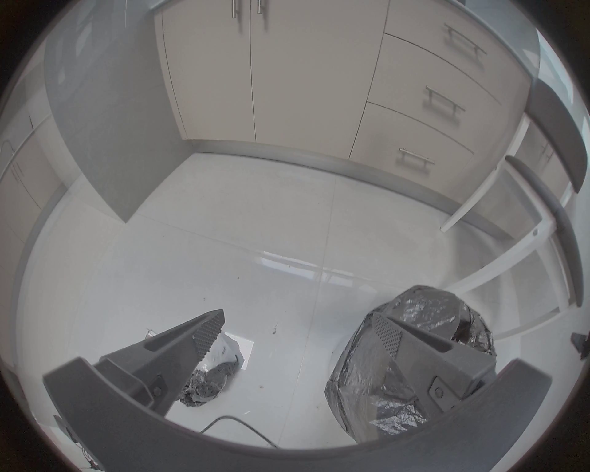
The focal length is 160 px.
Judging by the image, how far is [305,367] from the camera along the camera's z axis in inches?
11.62

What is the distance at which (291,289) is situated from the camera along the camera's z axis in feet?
1.302

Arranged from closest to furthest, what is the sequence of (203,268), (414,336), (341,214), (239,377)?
1. (414,336)
2. (239,377)
3. (203,268)
4. (341,214)

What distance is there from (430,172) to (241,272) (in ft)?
2.485

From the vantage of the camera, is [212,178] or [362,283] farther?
[212,178]

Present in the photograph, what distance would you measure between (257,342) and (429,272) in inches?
23.01

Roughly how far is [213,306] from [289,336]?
0.659ft

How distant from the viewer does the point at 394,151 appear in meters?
0.467

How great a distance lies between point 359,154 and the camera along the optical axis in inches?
20.61

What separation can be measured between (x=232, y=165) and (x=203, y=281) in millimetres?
537

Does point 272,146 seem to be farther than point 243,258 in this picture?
Yes

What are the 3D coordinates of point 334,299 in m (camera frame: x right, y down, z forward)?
(0.103, 0.165, 0.390)

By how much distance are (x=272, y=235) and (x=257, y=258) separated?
0.282ft

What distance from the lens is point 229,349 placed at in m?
0.281

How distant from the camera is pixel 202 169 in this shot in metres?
0.645

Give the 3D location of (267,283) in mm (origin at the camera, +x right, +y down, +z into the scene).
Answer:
(-73, 122, 401)

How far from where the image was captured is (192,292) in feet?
1.192

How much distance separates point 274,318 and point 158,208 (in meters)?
0.602

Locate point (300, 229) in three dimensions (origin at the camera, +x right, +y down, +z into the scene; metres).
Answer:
(0.018, -0.021, 0.501)

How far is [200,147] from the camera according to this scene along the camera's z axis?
70.6cm

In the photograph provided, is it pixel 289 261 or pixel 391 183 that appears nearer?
pixel 289 261

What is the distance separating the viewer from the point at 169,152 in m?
0.571

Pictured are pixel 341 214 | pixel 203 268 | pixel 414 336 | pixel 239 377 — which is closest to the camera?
pixel 414 336
